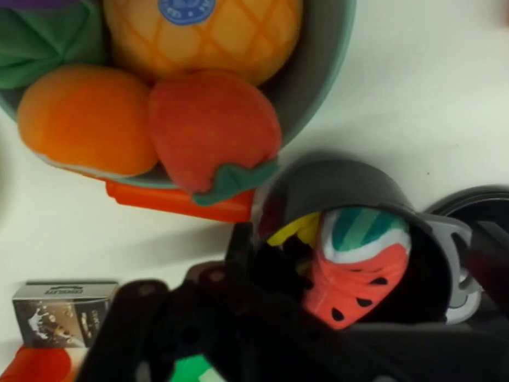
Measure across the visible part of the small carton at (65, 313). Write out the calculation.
Physical size ≈ 5.3 cm
Edge pixels: (65, 280), (65, 348)
Apparent size = 348 - 280 = 68 px
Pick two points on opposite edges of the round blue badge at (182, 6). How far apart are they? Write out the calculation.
Physical size ≈ 2.3 cm
Edge pixels: (158, 6), (214, 6)
Apparent size = 214 - 158 = 56 px
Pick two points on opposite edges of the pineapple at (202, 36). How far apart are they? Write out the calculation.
Physical size ≈ 8.5 cm
Edge pixels: (111, 36), (299, 36)
Apparent size = 299 - 111 = 188 px
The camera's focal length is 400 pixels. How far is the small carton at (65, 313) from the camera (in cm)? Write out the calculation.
Distance = focal length × physical size / apparent size = 400 × 5.3 / 68 = 31.2 cm
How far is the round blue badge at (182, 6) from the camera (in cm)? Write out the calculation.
Distance = focal length × physical size / apparent size = 400 × 2.3 / 56 = 16.4 cm
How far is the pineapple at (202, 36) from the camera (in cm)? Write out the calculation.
Distance = focal length × physical size / apparent size = 400 × 8.5 / 188 = 18.1 cm
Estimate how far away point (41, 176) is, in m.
0.285
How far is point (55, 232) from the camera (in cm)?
30.2
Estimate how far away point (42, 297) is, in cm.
30.4
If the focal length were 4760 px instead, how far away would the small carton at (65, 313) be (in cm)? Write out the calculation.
Distance = focal length × physical size / apparent size = 4760 × 5.3 / 68 = 371.0 cm
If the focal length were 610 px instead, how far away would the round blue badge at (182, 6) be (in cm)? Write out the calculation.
Distance = focal length × physical size / apparent size = 610 × 2.3 / 56 = 25.1 cm
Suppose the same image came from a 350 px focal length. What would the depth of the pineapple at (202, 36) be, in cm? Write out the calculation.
Distance = focal length × physical size / apparent size = 350 × 8.5 / 188 = 15.8 cm
